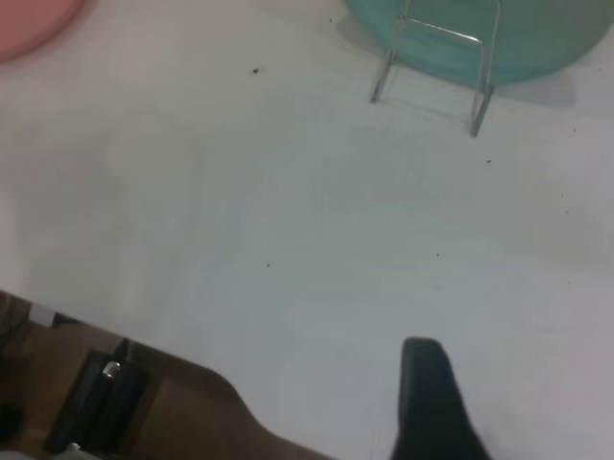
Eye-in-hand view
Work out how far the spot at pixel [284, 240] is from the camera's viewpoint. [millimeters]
448
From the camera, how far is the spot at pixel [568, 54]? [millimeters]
411
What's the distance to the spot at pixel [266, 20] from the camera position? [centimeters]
51.7
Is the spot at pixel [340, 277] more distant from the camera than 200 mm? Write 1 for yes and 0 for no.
1
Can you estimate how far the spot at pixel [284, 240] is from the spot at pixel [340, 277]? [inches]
2.1
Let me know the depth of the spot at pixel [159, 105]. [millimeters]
499
